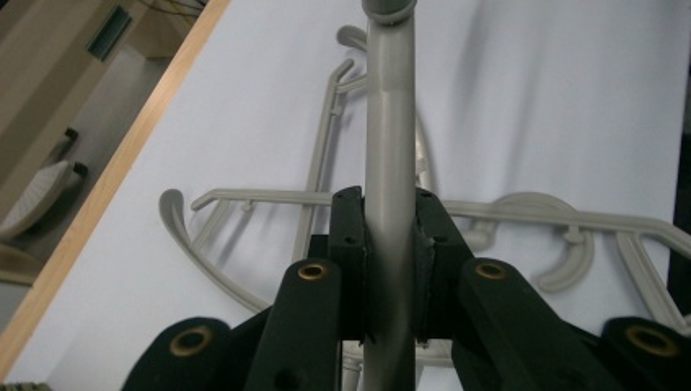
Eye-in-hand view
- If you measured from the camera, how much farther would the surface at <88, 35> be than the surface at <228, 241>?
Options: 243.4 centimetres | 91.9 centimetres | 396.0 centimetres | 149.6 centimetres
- 91.9 centimetres
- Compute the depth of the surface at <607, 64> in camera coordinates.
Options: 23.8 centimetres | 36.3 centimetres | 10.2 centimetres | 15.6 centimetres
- 23.8 centimetres
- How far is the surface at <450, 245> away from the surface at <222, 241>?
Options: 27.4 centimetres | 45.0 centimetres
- 27.4 centimetres
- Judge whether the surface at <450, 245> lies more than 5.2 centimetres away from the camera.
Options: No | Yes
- Yes
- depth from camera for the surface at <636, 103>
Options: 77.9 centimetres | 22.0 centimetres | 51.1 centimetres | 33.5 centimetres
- 22.0 centimetres
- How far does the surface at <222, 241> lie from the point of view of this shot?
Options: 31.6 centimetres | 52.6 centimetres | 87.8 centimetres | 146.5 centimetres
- 31.6 centimetres
